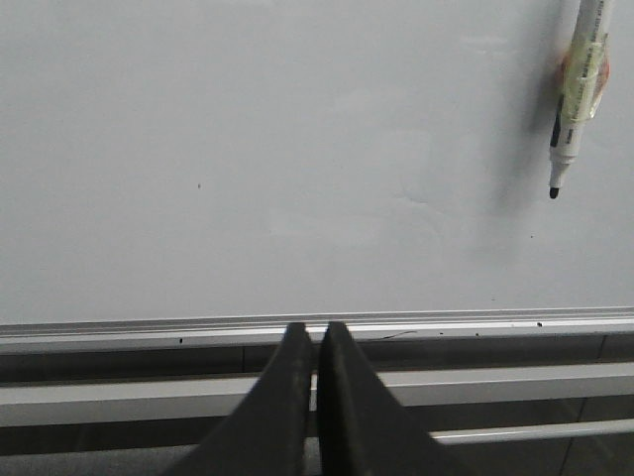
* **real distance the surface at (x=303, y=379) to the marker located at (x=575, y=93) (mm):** 247
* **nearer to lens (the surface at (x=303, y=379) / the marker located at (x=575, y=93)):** surface at (x=303, y=379)
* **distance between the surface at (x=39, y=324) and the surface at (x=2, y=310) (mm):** 21
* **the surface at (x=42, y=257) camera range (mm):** 270
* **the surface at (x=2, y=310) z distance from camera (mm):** 280
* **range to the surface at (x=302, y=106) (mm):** 255
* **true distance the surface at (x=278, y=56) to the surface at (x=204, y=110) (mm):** 47
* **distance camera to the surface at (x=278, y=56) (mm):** 244
